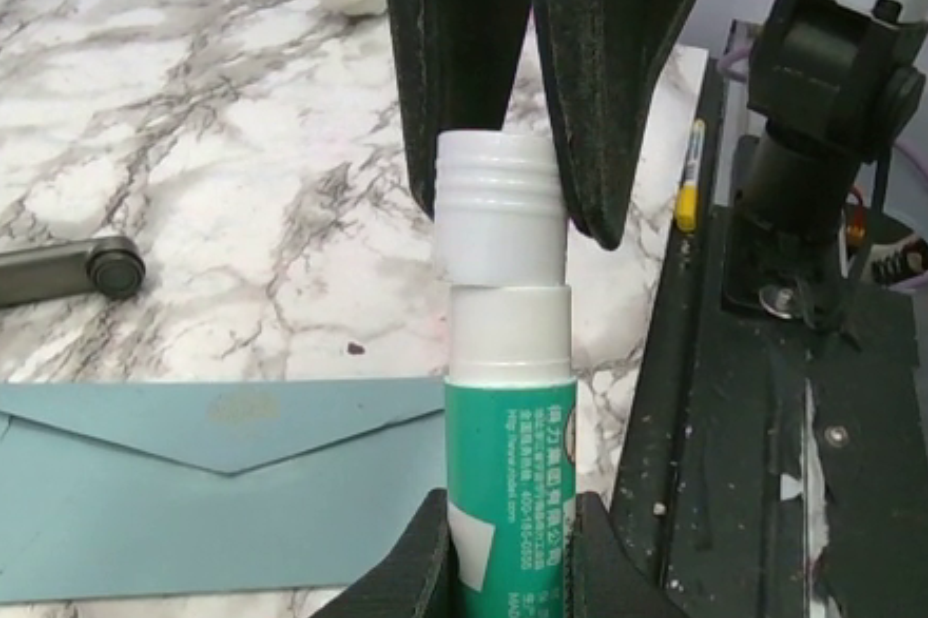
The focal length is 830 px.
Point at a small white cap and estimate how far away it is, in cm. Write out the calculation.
Pixel: (500, 222)
Edges: (500, 133), (500, 285)
Apparent size = 285 - 133 = 152 px
Real size: about 2.0 cm
Depth = focal length * real size / apparent size = 830 * 2.0 / 152 = 10.9 cm
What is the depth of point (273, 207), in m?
0.480
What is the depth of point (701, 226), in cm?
53.4
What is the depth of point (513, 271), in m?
0.112
